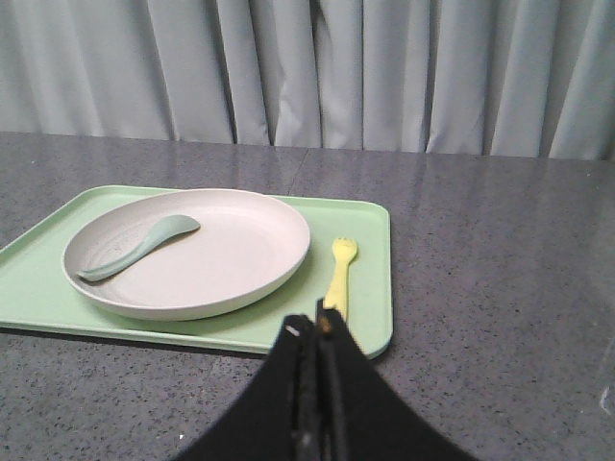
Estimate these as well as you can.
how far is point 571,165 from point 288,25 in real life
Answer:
47.1 centimeters
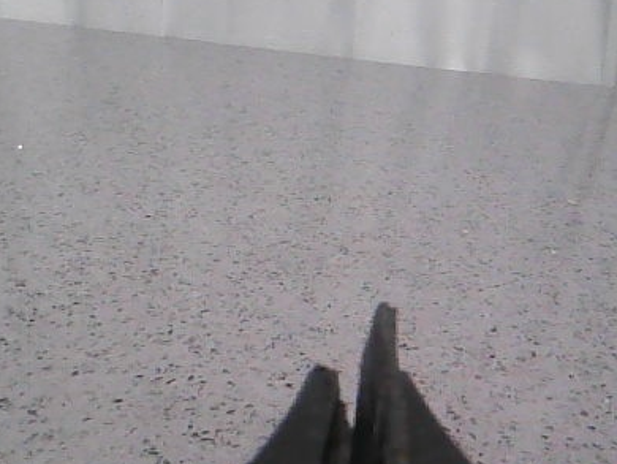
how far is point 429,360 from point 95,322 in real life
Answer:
12.2 centimeters
